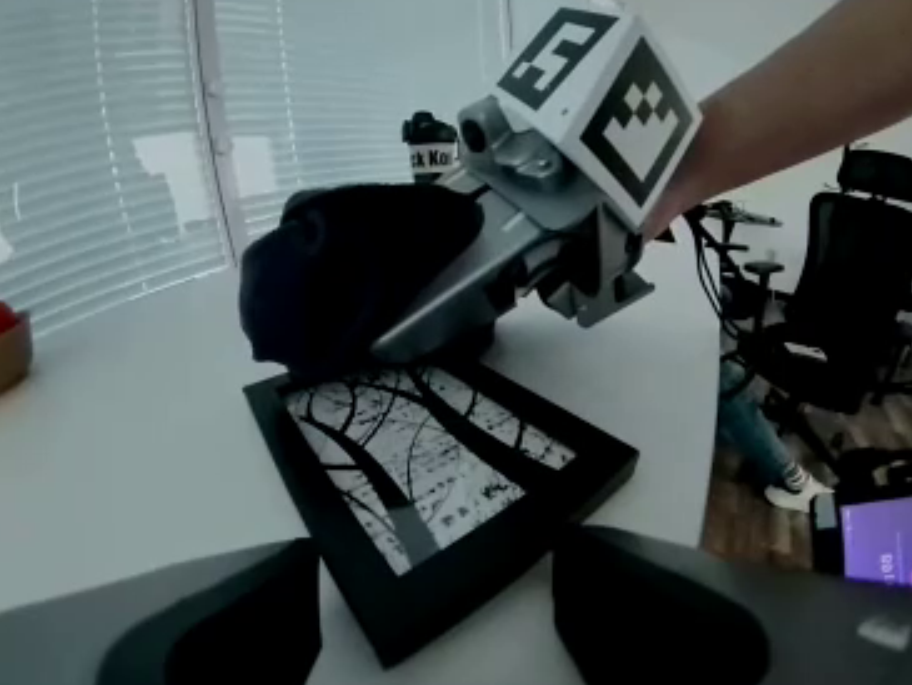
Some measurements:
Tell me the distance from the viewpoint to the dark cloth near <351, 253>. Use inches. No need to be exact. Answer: I'd estimate 6 inches.
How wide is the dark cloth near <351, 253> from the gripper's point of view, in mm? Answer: That'd be about 70 millimeters.
